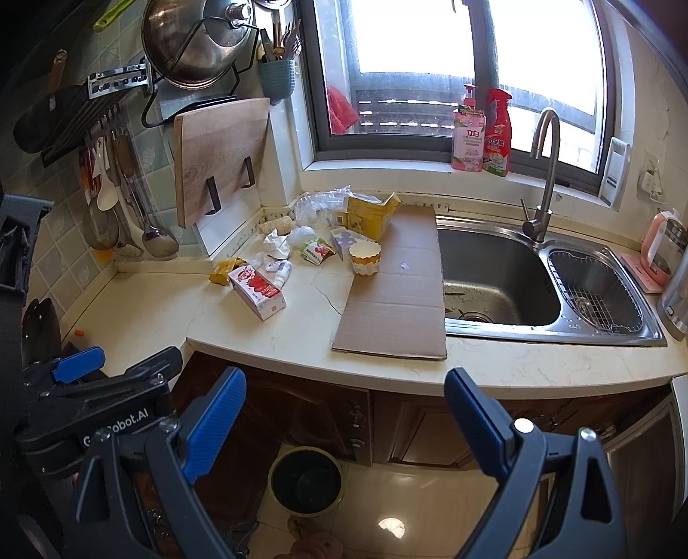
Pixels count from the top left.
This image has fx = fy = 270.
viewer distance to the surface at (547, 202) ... 19.2 inches
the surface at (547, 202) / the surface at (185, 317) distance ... 34.6 inches
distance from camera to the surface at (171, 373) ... 4.9 inches
